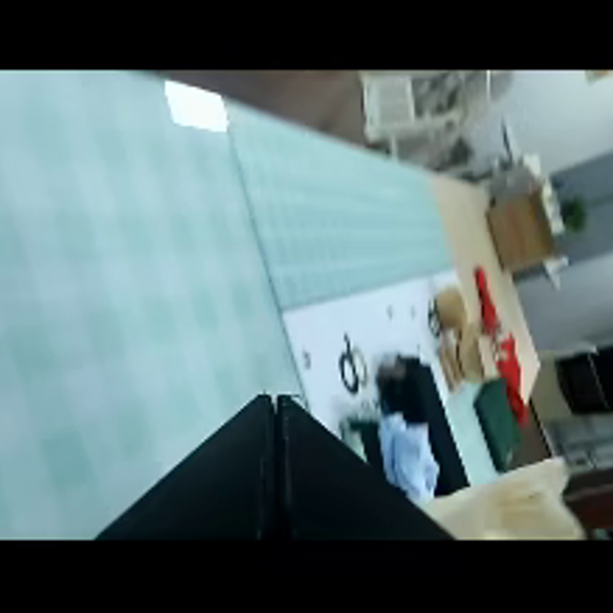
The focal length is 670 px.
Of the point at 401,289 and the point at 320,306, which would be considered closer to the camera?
the point at 320,306

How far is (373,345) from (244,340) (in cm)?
39.2

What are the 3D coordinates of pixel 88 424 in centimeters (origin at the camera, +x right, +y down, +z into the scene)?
(-16.4, 8.9, 50.0)

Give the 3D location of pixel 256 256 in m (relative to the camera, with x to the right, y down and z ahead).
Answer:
(-0.060, -0.060, 0.801)

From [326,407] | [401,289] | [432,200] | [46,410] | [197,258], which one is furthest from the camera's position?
[432,200]

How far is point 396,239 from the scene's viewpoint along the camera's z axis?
1.355 metres

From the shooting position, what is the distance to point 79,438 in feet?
1.607

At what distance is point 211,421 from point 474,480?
895 mm

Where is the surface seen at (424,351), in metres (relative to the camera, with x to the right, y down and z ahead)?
(0.229, 0.087, 1.317)

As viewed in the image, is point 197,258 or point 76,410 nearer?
point 76,410

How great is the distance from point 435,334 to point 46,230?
1.042 metres

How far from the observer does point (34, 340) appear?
0.471 metres

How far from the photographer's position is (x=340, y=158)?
117.7cm

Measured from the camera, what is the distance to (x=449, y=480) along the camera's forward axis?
1055 millimetres

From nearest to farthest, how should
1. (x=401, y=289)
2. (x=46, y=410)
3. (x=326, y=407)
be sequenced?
(x=46, y=410) < (x=326, y=407) < (x=401, y=289)

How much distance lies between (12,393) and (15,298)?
0.067 m

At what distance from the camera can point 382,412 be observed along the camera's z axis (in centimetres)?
104.1

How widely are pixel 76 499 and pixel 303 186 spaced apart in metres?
0.625

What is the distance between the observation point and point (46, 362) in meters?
0.477

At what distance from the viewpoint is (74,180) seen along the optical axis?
0.541 meters

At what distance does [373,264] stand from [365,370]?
9.45 inches

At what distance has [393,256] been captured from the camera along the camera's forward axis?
130.4 centimetres

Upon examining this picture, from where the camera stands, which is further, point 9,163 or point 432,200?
point 432,200
